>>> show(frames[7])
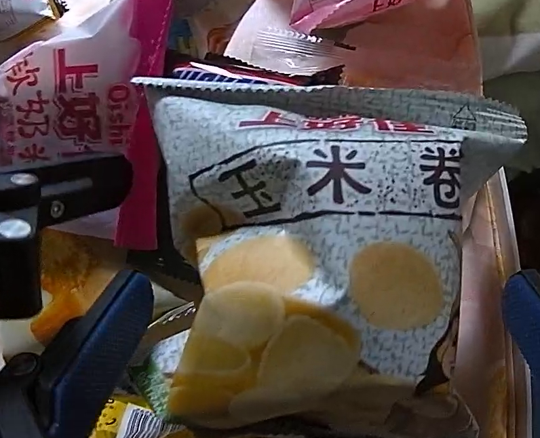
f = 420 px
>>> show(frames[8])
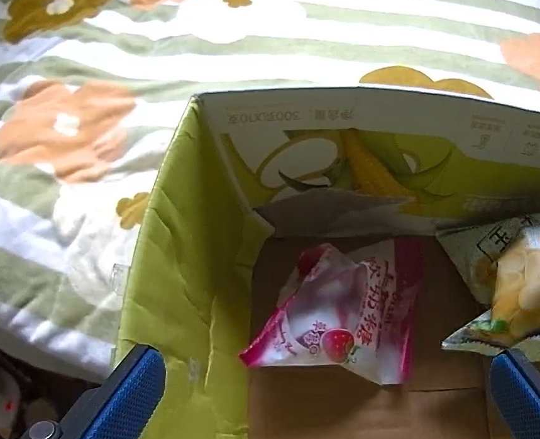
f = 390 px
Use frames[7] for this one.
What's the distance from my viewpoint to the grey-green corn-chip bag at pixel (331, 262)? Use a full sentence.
The grey-green corn-chip bag at pixel (331, 262) has a depth from the camera of 3.1 inches.
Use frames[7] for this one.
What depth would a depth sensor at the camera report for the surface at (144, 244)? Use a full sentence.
As far as I can tell, the surface at (144, 244) is 5.7 inches from the camera.
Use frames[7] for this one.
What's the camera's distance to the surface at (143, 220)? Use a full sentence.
As far as I can tell, the surface at (143, 220) is 5.6 inches from the camera.
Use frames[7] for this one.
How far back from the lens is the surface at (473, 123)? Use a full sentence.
The camera is separated from the surface at (473, 123) by 4.0 inches.
